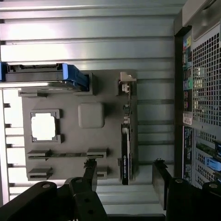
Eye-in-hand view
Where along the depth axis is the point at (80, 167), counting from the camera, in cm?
Maybe 34.6 centimetres.
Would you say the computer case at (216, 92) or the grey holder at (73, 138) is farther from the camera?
That would be the grey holder.
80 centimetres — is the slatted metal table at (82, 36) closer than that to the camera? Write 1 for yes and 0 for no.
1
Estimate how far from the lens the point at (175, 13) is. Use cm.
The point at (175, 13) sits about 33.1 centimetres away.
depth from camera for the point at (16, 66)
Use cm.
19.6 centimetres or so.
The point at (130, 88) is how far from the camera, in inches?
The depth is 10.9 inches.
